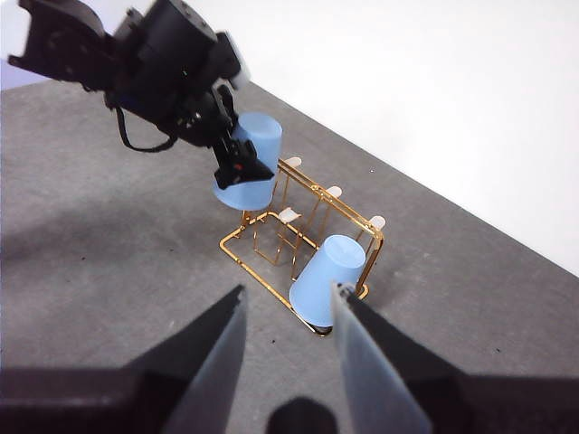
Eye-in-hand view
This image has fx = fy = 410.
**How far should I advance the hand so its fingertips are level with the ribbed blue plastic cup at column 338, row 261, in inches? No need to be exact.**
13 inches

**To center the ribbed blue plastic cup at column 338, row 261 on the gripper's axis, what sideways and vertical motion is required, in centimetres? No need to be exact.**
right: 5 centimetres; down: 16 centimetres

